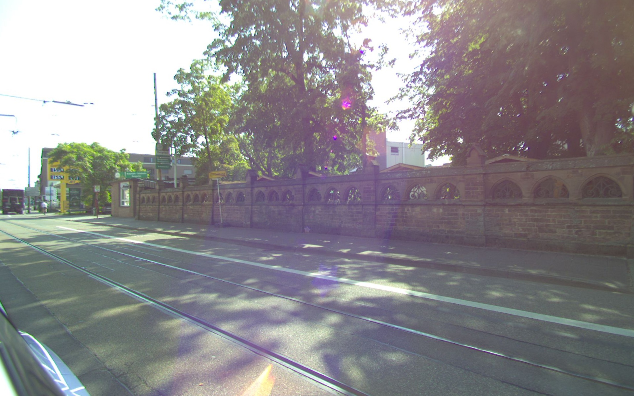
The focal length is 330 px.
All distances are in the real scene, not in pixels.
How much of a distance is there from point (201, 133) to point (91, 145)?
28769 millimetres

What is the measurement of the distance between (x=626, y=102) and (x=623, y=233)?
3.75 m

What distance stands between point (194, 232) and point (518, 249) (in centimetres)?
1380

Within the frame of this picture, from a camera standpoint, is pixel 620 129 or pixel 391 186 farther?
pixel 391 186

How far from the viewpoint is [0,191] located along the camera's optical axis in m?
50.6

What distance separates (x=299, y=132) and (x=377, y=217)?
11.7 meters

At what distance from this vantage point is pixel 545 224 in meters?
8.23

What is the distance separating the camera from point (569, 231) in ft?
26.1

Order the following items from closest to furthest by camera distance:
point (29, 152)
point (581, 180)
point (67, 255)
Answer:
1. point (581, 180)
2. point (67, 255)
3. point (29, 152)

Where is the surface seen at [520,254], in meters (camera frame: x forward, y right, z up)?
(7.96, 5.04, -1.36)

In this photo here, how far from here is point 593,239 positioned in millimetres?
7657

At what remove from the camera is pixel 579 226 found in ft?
25.7

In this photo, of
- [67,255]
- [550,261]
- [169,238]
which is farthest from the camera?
[169,238]

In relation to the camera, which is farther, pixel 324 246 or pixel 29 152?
pixel 29 152

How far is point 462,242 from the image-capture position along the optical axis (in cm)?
953

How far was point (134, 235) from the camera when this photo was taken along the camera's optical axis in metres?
16.4

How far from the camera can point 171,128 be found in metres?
20.9

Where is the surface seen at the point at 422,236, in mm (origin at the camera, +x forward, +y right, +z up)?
(10365, 3463, -1222)

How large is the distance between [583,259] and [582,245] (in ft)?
2.92

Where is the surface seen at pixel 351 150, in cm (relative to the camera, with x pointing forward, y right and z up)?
(2042, 247, 282)

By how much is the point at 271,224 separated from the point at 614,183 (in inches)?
463

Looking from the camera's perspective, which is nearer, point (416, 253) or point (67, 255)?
point (416, 253)

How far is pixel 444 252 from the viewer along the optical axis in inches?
341
